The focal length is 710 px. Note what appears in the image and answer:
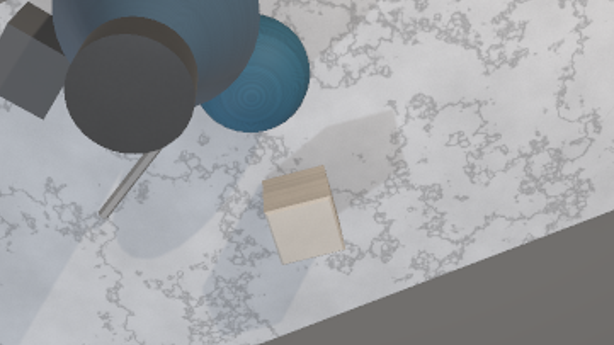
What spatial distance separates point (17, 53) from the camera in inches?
12.43

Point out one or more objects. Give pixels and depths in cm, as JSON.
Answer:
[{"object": "ball", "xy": [266, 84], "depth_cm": 31.2}, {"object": "cube", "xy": [28, 62], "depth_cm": 31.8}]

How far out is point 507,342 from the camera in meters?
0.479

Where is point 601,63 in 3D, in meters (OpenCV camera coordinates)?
(0.152, -0.057, 0.383)

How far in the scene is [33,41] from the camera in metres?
0.314

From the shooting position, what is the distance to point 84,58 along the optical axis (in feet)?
0.506

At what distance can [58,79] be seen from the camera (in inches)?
12.74

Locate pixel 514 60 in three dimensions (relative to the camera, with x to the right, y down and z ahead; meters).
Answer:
(0.107, -0.058, 0.378)

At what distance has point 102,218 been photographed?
39.8 cm

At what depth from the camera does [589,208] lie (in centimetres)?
42.8

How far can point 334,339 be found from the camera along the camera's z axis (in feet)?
1.529
